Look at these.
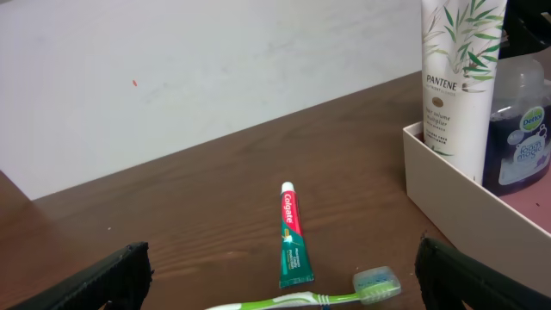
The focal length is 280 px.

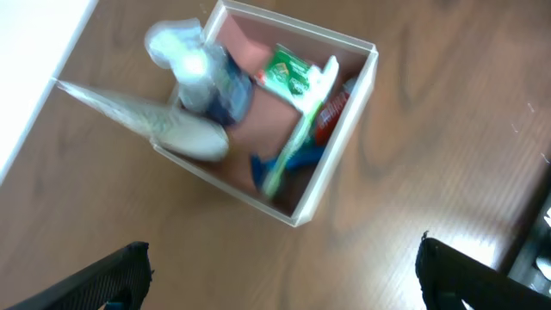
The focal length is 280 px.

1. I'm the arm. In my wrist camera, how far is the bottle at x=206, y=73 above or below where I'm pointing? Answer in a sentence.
For the arm to point straight at the bottle at x=206, y=73, its up/down shift in the gripper's own frame is 0.020 meters up.
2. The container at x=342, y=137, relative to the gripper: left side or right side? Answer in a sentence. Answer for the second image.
To center on the container at x=342, y=137, the arm must translate right.
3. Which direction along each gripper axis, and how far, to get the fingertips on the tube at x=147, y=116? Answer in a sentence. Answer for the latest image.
Seen from the gripper's frame, the fingertips reach the tube at x=147, y=116 by moving 0.105 meters to the left, 0.001 meters up and 0.146 meters forward.
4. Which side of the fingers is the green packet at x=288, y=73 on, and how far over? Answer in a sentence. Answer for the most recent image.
The lateral offset of the green packet at x=288, y=73 from the gripper fingertips is 0.014 meters to the right.
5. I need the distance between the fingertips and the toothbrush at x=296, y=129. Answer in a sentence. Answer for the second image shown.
The separation between the fingertips and the toothbrush at x=296, y=129 measures 0.287 meters.
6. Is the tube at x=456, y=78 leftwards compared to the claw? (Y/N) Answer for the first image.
N
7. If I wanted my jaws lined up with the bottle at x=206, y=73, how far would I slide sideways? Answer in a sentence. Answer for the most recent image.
To line the gripper up with the bottle at x=206, y=73, it needs to move 0.074 meters to the left.
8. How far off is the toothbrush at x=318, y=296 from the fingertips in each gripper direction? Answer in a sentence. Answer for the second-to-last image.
The displacement from the fingertips to the toothbrush at x=318, y=296 in the end-effector frame is 0.037 meters to the right, 0.150 meters down and 0.097 meters forward.
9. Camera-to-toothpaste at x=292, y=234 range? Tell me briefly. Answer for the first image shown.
The depth of the toothpaste at x=292, y=234 is 0.307 meters.
